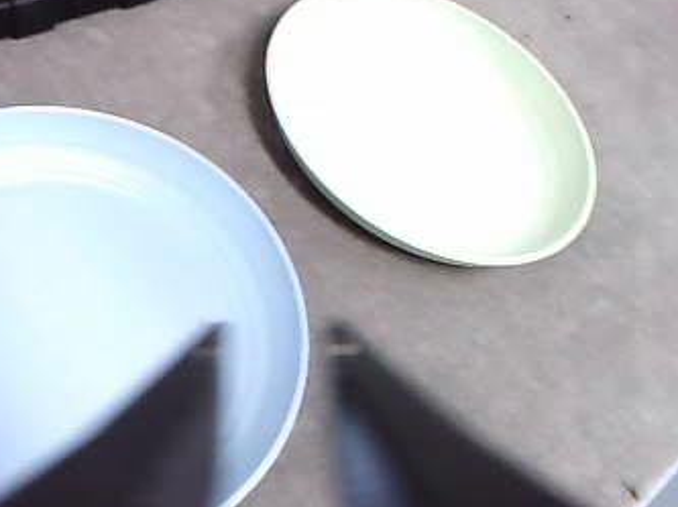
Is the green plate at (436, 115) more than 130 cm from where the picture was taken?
No
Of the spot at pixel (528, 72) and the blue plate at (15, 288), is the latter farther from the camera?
No
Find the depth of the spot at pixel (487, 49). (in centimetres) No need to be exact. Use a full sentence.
The camera is separated from the spot at pixel (487, 49) by 59 cm.
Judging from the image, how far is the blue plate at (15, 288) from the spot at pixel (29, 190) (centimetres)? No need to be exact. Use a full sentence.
As the crow flies, the blue plate at (15, 288) to the spot at pixel (29, 190) is 5 cm.
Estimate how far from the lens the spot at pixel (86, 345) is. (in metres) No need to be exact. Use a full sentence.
From where the picture was taken, the spot at pixel (86, 345) is about 0.38 m away.
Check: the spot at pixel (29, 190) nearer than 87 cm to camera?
Yes
